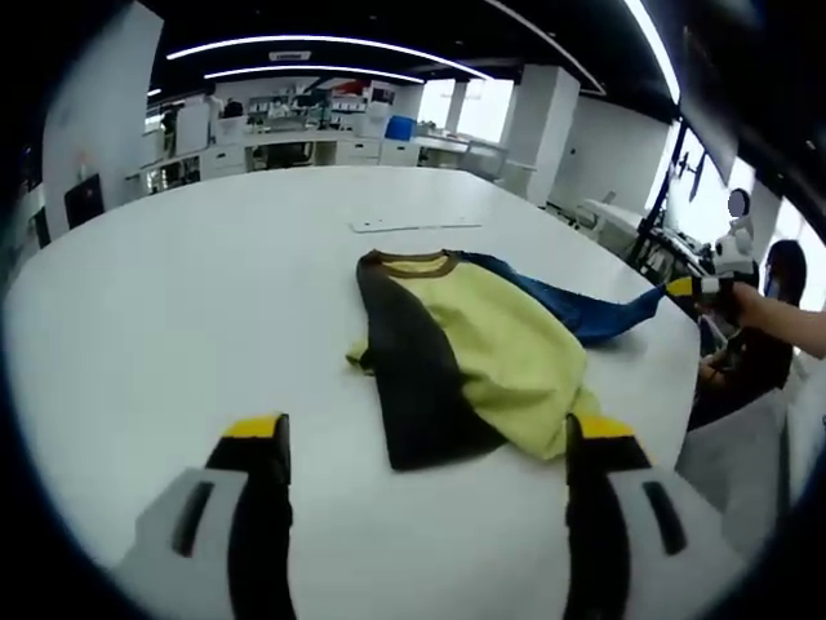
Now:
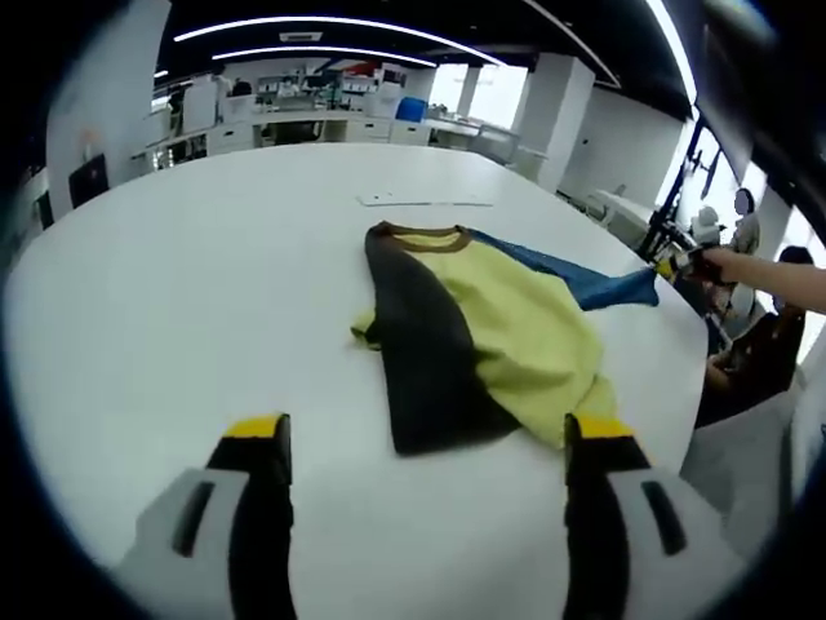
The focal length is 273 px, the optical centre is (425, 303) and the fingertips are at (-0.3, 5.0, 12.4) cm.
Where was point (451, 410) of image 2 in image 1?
[441, 429]
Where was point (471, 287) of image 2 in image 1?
[457, 311]
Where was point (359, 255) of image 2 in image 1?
[351, 283]
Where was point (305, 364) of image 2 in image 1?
[303, 389]
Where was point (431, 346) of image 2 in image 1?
[420, 371]
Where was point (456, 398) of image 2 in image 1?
[445, 418]
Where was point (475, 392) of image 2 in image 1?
[463, 411]
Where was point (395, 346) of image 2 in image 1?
[389, 373]
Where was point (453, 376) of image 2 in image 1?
[436, 401]
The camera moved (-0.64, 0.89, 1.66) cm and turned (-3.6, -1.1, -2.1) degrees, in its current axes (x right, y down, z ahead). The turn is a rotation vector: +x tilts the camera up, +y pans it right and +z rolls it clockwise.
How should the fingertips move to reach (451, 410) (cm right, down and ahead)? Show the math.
In image 1: (441, 429)
Lens distortion: too large to triangulate
Depth ≈ 17.7 cm
Right of the camera ≈ 1.8 cm
Down from the camera ≈ 7.4 cm
Offset = (right, down, depth) - fingertips = (1.8, 7.4, 17.7) - (-0.3, 5.0, 12.4) = (2.1, 2.4, 5.3) cm
Between the fingers? no
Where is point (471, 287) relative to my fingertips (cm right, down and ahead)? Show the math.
In image 1: (457, 311)
Lens distortion: small
Without the rotation = (457, 311) rotated by (3.6, 1.1, 2.1) degrees = (462, 295)
Parallax in x = 462 - 471 = -9 px, too small to triangulate
Depth ≈ 27.3 cm
Right of the camera = (x - centre x) * depth / focal length = (471 - 425) * 27.3 / 273 = 4.6 cm
Down from the camera = (y - centre y) * depth / focal length = (287 - 303) * 27.3 / 273 = -1.6 cm
Offset = (right, down, depth) - fingertips = (4.6, -1.6, 27.3) - (-0.3, 5.0, 12.4) = (4.9, -6.6, 14.9) cm
Between the fingers? no
